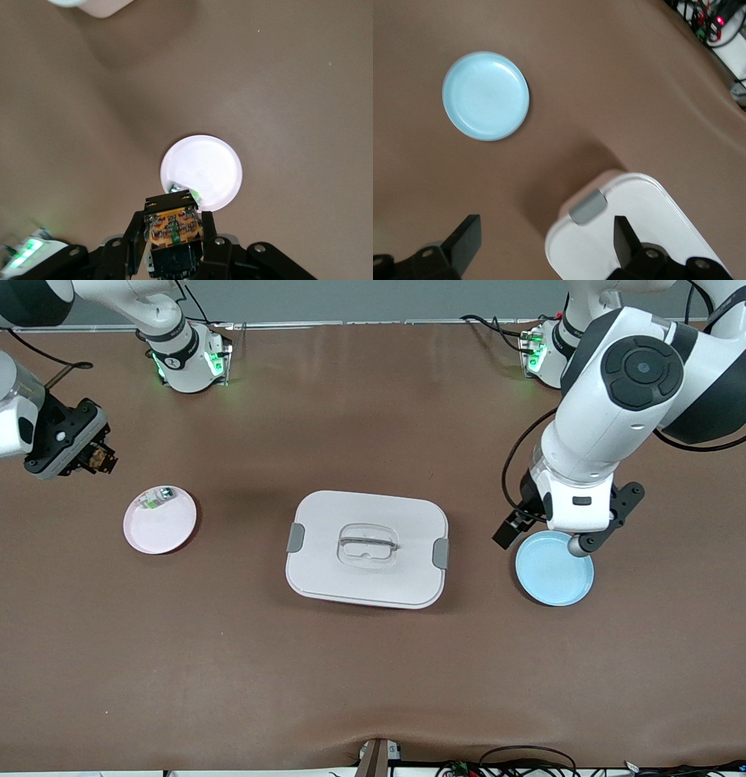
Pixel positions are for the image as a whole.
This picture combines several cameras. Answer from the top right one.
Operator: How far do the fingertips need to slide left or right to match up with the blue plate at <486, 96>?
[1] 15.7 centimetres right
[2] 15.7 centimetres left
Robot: [2]
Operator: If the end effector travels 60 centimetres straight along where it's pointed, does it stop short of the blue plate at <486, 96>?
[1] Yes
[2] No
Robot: [2]
